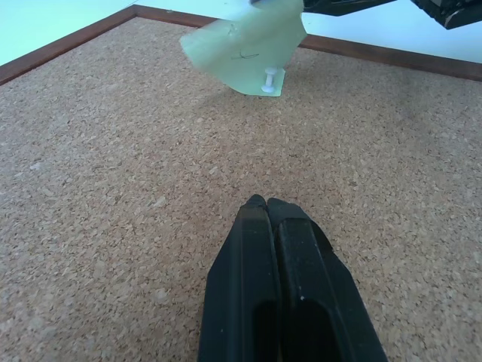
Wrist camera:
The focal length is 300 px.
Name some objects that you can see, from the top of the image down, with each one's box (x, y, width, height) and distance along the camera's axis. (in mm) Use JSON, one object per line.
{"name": "brown framed cork board", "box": [0, 5, 482, 79], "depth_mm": 174}
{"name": "brown framed cork board", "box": [0, 8, 482, 354], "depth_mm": 125}
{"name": "white push pin", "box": [261, 67, 17, 26], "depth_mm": 158}

